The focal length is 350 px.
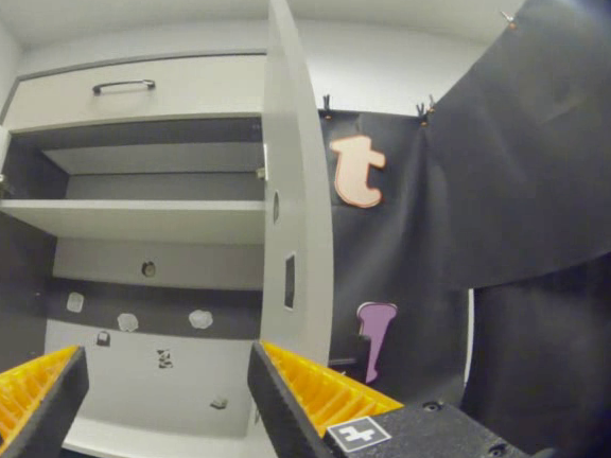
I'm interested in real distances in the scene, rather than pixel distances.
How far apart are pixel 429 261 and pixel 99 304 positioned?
0.978 metres

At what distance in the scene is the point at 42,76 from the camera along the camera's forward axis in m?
0.448

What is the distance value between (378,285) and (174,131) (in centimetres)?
79.1

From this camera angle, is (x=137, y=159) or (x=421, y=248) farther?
(x=421, y=248)

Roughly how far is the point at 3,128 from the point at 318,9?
2.039 meters

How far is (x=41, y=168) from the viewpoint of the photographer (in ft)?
1.652

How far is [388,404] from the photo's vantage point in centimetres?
10.2

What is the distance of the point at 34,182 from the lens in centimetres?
48.4

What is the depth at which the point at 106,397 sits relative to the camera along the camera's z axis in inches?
21.25

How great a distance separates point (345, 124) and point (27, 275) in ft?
3.733

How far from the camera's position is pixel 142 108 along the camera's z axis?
1.525 feet

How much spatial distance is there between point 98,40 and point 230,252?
195.9 cm

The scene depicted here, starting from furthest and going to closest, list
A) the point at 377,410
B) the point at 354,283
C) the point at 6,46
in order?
1. the point at 6,46
2. the point at 354,283
3. the point at 377,410

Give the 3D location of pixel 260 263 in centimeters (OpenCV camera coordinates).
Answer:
(-8.7, 7.7, 66.5)

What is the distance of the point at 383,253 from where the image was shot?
3.515 feet

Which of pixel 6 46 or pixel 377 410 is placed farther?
pixel 6 46

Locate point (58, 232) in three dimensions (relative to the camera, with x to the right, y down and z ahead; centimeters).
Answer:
(-49.0, 1.4, 55.0)

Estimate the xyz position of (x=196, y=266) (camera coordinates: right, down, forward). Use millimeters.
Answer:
(-212, 86, 642)

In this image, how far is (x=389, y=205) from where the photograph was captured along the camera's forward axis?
112.2 cm

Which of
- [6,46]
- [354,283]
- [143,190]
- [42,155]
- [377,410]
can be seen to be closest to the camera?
[377,410]

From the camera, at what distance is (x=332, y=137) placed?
1184 millimetres

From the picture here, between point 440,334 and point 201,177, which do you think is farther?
point 440,334

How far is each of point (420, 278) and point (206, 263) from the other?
2.398 feet
